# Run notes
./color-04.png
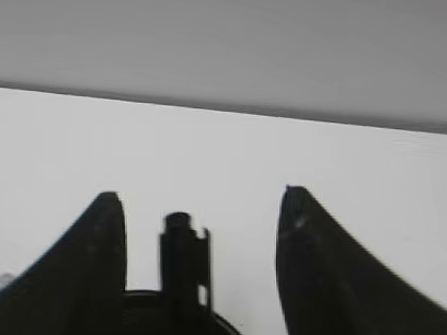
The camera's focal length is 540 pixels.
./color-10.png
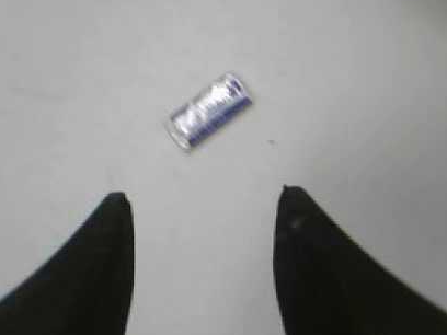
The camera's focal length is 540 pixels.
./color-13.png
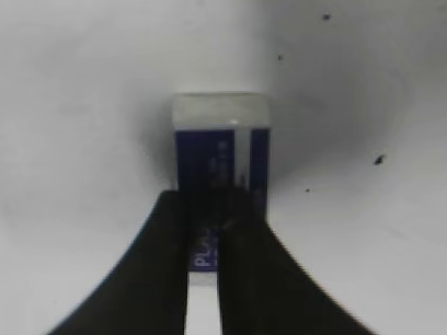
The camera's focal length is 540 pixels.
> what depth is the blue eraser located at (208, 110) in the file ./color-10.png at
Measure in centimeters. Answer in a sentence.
The blue eraser located at (208, 110) in the file ./color-10.png has a depth from the camera of 30.5 cm.
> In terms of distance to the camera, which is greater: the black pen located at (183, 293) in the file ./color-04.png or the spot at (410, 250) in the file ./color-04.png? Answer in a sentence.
Comparing the black pen located at (183, 293) in the file ./color-04.png with the spot at (410, 250) in the file ./color-04.png, the object at greater depth is the spot at (410, 250) in the file ./color-04.png.
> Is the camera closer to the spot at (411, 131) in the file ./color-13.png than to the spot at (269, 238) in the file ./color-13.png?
No.
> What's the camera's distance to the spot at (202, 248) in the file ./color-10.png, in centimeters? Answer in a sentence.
The spot at (202, 248) in the file ./color-10.png has a depth from the camera of 30.6 cm.
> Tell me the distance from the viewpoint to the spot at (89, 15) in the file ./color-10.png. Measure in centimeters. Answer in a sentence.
The spot at (89, 15) in the file ./color-10.png lies at roughly 30.8 cm from the camera.
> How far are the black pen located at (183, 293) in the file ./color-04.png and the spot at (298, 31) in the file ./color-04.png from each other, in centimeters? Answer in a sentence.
The estimated distance from the spot at (298, 31) in the file ./color-04.png to the black pen located at (183, 293) in the file ./color-04.png is 18.2 cm.
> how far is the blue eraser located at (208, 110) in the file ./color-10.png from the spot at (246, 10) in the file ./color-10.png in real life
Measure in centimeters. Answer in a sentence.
The vector from the spot at (246, 10) in the file ./color-10.png to the blue eraser located at (208, 110) in the file ./color-10.png has a length of 6.2 cm.
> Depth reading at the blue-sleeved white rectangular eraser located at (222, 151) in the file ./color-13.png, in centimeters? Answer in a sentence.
The blue-sleeved white rectangular eraser located at (222, 151) in the file ./color-13.png lies at roughly 11.1 cm from the camera.
